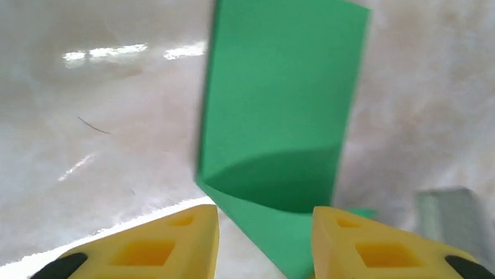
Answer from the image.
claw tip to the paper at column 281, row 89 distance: 9 cm.
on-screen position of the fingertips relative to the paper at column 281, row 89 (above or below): Below.
